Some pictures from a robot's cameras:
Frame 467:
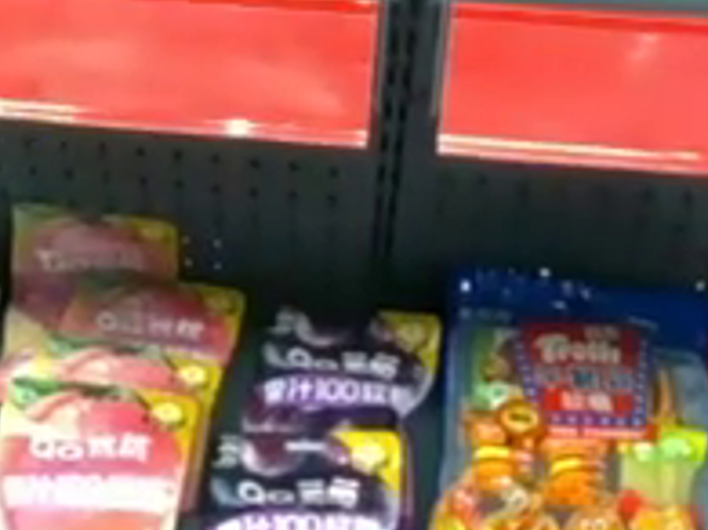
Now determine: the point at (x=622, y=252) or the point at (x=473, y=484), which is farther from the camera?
The point at (x=622, y=252)
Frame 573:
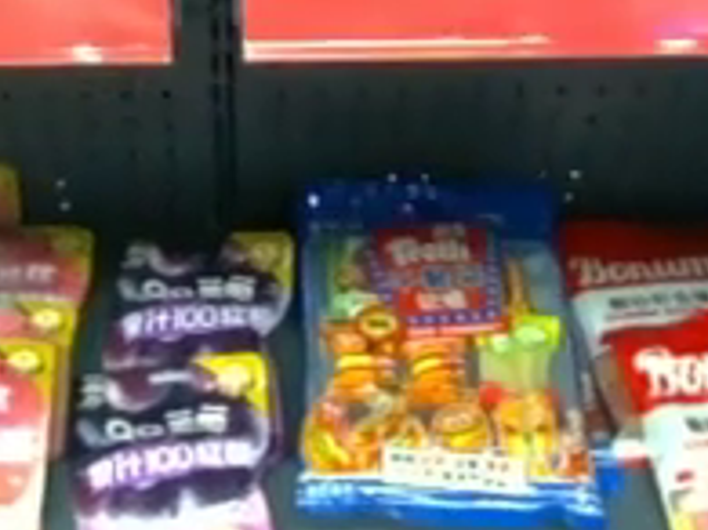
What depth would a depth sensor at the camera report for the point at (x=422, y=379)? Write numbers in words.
Sixty-seven centimetres
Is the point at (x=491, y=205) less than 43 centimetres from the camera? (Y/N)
N
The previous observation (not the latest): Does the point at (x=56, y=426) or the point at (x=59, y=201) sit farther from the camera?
The point at (x=59, y=201)
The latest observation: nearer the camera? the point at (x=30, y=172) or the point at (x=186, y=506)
The point at (x=186, y=506)
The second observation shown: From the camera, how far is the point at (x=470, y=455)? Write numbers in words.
Sixty-four centimetres
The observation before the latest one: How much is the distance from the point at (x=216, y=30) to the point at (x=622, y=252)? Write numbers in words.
Fifty centimetres
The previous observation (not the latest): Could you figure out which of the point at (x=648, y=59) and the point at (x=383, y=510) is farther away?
The point at (x=383, y=510)
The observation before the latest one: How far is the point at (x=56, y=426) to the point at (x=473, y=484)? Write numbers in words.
Twenty-four centimetres
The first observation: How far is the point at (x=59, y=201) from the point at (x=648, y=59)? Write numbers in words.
Fifty-three centimetres
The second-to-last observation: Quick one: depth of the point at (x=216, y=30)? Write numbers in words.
Thirty-one centimetres
